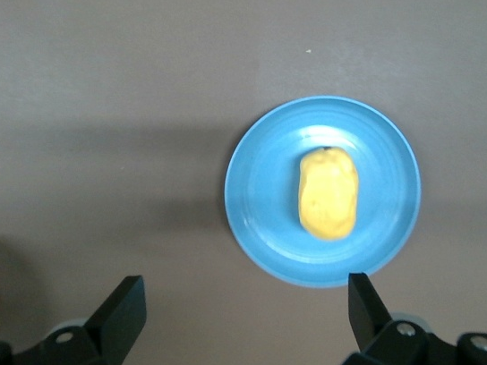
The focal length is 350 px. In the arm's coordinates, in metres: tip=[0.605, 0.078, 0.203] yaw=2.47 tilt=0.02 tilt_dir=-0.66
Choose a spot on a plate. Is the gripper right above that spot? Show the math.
Plate: at (262, 175)
Going straight down, the gripper lands at: (261, 190)
Gap right in the picture ≈ 0.000 m
Gap up in the picture ≈ 0.016 m
Picture right, in the arm's axes = (cos(yaw), sin(yaw)) = (cos(2.47), sin(2.47)) = (-0.783, 0.622)
Picture up, in the arm's axes = (-sin(yaw), cos(yaw)) = (-0.622, -0.783)
Move = gap right × picture right + gap up × picture up = 0.000 × (-0.783, 0.622) + 0.016 × (-0.622, -0.783) = (-0.010, -0.013) m
Goal = tip + move = (0.605, 0.078) + (-0.010, -0.013) = (0.595, 0.065) m
Distance to move = √((-0.010)² + (-0.013)²) = 0.016 m
Lined up (within 0.02 m)? 0.016 < 0.02, so yes
